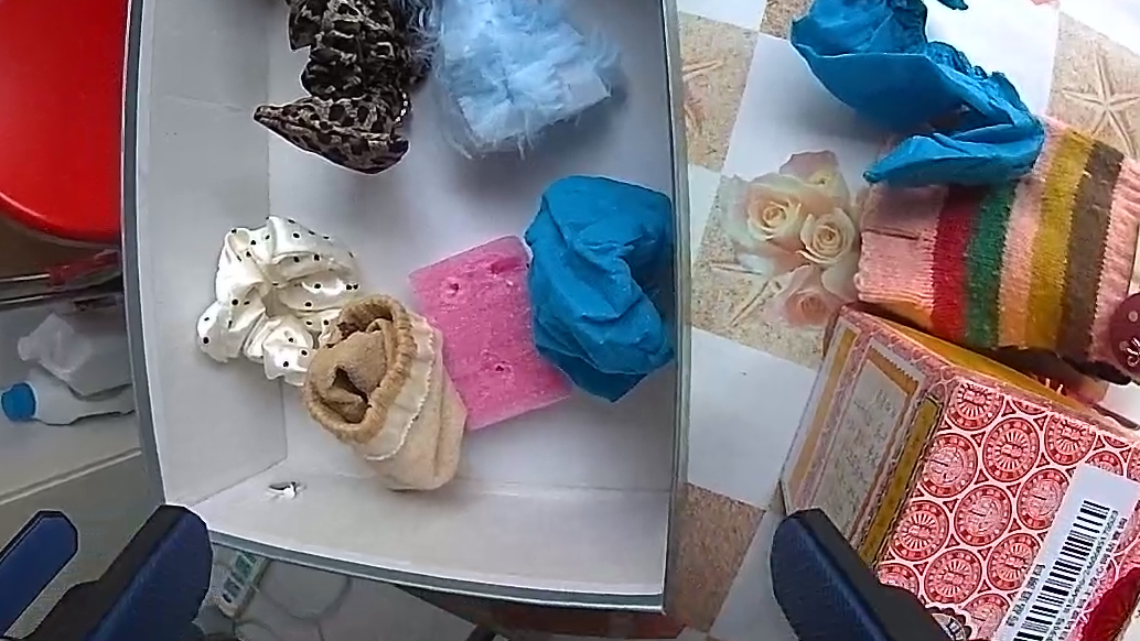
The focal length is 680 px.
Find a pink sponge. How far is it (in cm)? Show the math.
Position in the image: (477, 296)
Edges: (462, 252), (517, 414)
Size in the image = √((517 − 462)² + (414 − 252)²) = 171 px
True size ≈ 6.9 cm
Depth = focal length × true size / size in the image = 680 × 6.9 / 171 = 27.4 cm
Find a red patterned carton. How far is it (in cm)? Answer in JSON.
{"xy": [991, 496], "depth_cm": 10.6}
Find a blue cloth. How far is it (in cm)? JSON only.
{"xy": [863, 43], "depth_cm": 20.8}
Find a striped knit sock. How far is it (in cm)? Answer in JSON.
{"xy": [1029, 262], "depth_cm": 17.8}
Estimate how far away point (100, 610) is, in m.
0.08
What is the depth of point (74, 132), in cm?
56.4
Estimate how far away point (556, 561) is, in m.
0.23
